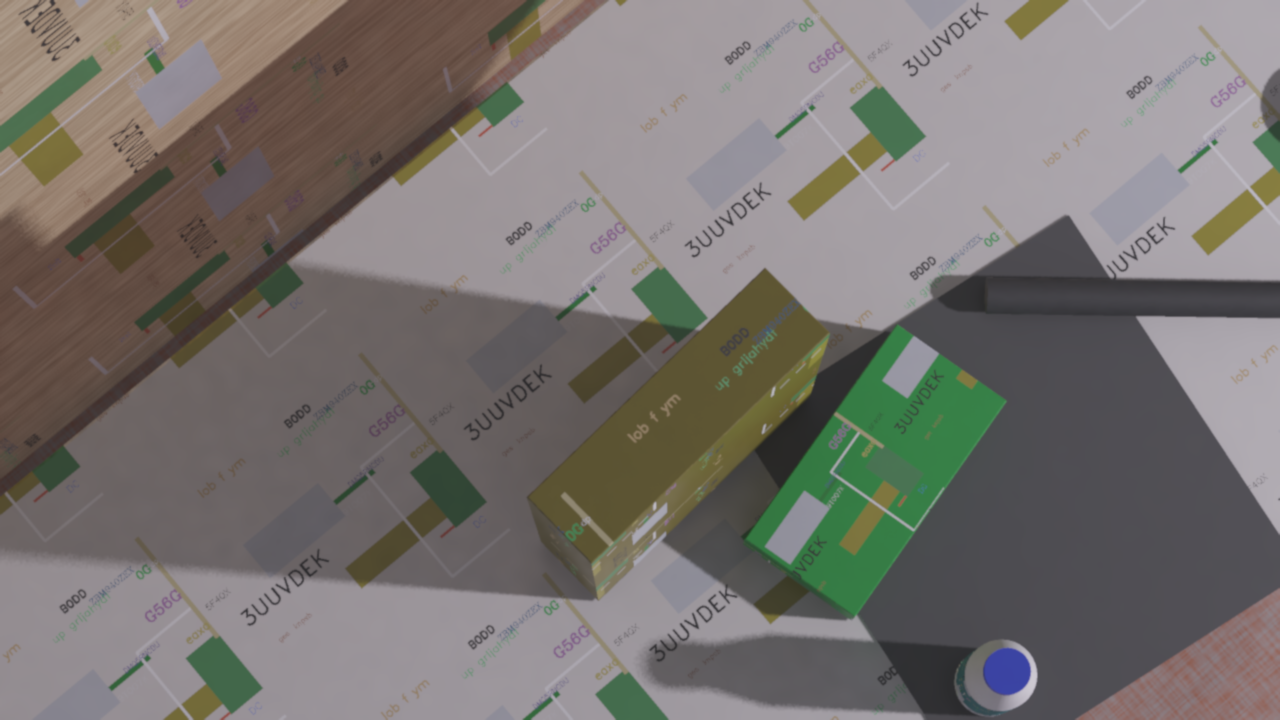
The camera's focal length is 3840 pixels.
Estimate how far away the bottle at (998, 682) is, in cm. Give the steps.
Actual span ≈ 4.5 cm
Edges: (976, 649), (1015, 707)
Span in pixels = sqrt((1015 - 976)^2 + (707 - 649)^2) = 70 px
Distance from the camera = focal length * actual span / span in pixels = 3840 * 4.5 / 70 = 246.9 cm
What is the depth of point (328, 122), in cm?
306.8
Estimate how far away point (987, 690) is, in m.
2.481
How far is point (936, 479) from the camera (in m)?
2.580
